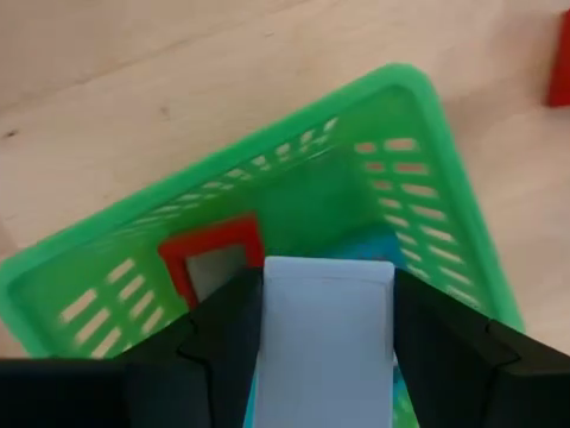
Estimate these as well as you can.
Q: How far is the surface at (321, 216) from me, looking through this camera?
A: approximately 0.148 metres
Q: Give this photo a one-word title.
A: Gripping
Q: How far apart, point to point, are the surface at (73, 156) and the surface at (302, 170)?
A: approximately 0.085 metres
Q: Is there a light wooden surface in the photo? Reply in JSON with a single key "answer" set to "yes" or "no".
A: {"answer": "yes"}
Q: Measure the straight-line distance from the pale blue-white block at pixel (327, 333) to the surface at (202, 257).
A: approximately 0.059 metres
Q: please estimate depth for the pale blue-white block at pixel (327, 333)
A: approximately 0.091 metres
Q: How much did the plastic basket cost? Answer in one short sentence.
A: The photo can't show what the basket cost.
